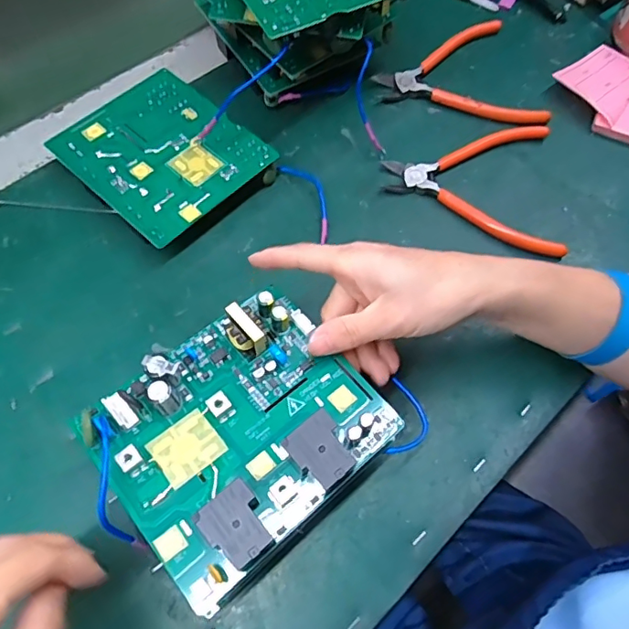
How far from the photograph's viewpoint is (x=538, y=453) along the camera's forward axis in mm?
1043

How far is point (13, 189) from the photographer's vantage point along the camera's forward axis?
1.306 ft

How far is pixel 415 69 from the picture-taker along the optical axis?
1.440ft

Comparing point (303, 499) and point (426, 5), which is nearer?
point (303, 499)

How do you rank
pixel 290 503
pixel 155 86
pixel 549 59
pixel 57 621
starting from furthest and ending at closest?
pixel 549 59 → pixel 155 86 → pixel 290 503 → pixel 57 621

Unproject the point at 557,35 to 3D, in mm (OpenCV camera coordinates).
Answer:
(232, -266, 471)

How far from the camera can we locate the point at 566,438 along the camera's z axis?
1017mm

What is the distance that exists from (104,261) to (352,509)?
0.782ft

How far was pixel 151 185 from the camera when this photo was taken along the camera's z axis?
0.374 metres

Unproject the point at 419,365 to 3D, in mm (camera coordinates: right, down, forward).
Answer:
(71, 34, 342)

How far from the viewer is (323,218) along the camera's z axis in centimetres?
38.5

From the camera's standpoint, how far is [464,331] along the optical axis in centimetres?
35.7

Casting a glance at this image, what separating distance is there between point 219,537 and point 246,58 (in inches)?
14.38

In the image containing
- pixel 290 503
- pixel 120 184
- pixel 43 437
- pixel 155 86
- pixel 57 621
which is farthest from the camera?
pixel 155 86

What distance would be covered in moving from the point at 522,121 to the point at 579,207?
90 mm

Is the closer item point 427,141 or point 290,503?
point 290,503

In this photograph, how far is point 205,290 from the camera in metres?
0.365

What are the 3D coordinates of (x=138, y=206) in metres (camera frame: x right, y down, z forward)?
(-0.121, -0.076, 0.367)

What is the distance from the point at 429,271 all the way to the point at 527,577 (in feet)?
0.886

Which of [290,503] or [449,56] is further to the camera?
[449,56]

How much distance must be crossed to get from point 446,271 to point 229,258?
0.569 ft

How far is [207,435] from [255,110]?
27.7cm

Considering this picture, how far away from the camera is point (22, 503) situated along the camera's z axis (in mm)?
306
